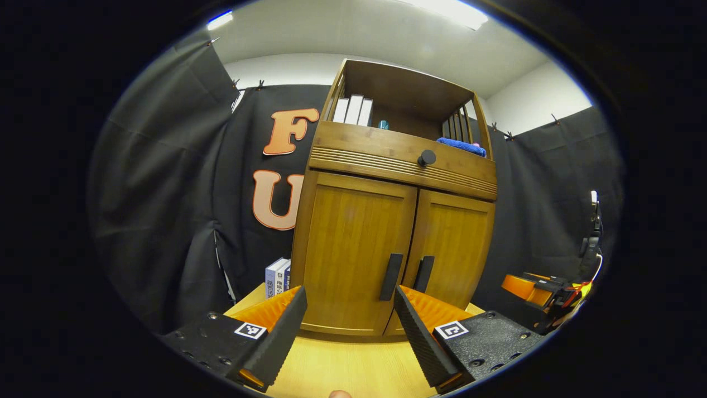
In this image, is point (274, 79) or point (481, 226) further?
point (274, 79)

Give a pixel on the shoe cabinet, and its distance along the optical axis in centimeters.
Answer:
(386,221), 41.9 centimeters

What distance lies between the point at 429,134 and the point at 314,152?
72.3cm

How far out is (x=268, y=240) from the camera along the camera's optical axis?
0.836 metres

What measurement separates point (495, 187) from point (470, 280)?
33.8 cm

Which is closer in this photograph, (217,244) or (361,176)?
(361,176)

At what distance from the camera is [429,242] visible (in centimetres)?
41.4

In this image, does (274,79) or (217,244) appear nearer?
(217,244)

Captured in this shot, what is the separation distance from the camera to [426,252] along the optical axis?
414 mm

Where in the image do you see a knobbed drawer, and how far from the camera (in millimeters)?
(426, 158), 394 millimeters

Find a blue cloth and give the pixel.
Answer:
(462,145)

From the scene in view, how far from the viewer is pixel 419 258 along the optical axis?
415mm

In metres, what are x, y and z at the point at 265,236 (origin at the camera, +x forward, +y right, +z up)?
(0.835, -0.462, -0.224)

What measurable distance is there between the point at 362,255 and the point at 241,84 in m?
1.446

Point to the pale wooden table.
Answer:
(353,367)

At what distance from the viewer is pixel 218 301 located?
628 millimetres

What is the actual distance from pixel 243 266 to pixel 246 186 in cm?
54.3

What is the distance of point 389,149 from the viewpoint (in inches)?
17.05

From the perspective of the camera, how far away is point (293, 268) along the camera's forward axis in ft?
1.279

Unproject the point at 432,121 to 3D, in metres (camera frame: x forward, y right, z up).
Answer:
(0.858, 0.451, 0.499)

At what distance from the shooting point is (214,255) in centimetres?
69.8
